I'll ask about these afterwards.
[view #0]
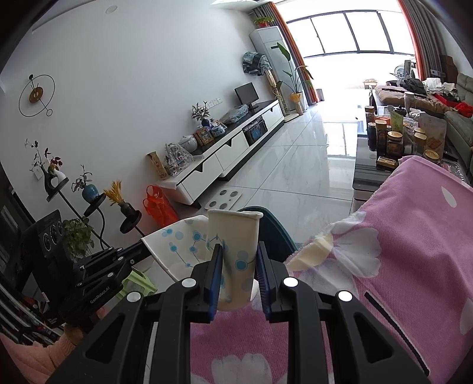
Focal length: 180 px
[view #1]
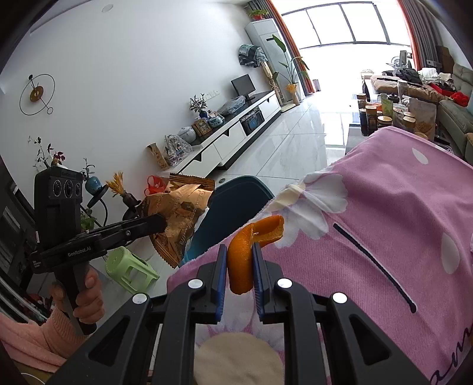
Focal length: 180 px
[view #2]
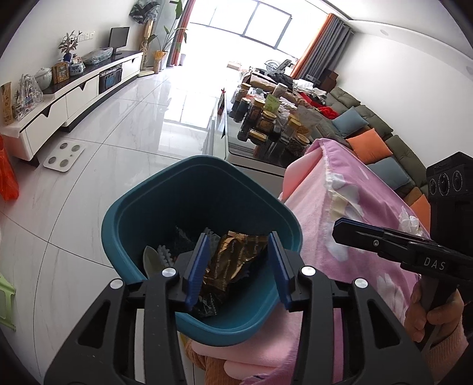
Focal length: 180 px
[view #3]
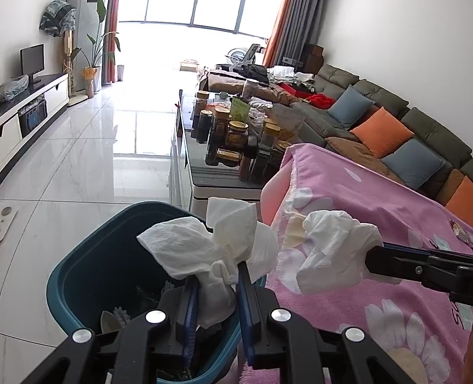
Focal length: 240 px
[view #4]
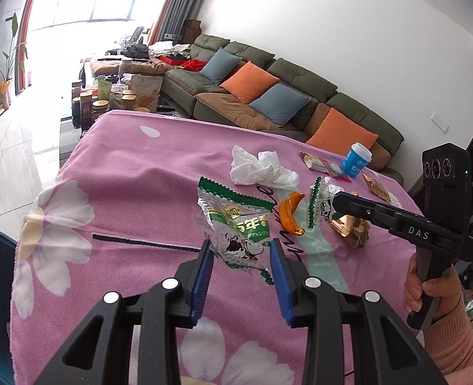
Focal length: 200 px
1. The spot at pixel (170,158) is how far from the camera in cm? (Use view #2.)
about 121 cm
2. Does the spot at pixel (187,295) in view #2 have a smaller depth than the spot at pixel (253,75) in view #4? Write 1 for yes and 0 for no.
1
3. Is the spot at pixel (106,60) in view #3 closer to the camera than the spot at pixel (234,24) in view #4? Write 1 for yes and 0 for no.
0
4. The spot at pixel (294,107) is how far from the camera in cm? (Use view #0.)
about 278 cm
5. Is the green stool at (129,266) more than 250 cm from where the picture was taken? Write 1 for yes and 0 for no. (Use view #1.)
0
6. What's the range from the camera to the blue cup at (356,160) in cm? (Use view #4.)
about 42 cm
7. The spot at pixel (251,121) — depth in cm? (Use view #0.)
about 206 cm
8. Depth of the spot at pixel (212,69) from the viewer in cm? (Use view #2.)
about 341 cm
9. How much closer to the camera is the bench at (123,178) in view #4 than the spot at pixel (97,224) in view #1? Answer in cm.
98 cm
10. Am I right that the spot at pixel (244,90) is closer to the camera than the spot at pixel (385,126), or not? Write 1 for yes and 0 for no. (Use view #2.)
1
